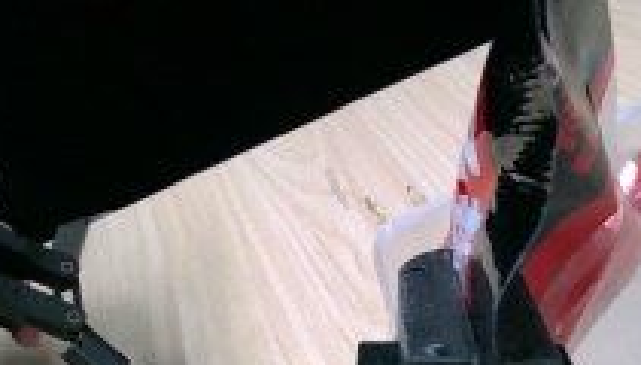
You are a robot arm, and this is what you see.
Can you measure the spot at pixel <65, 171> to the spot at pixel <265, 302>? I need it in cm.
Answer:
60.3 cm
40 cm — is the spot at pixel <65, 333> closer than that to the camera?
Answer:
Yes
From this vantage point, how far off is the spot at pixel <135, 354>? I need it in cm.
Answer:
33.1 cm
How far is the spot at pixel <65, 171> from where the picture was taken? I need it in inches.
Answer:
33.7 in
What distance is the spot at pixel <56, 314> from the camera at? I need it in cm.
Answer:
27.2 cm
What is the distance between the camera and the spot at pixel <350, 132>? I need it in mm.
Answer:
435 mm
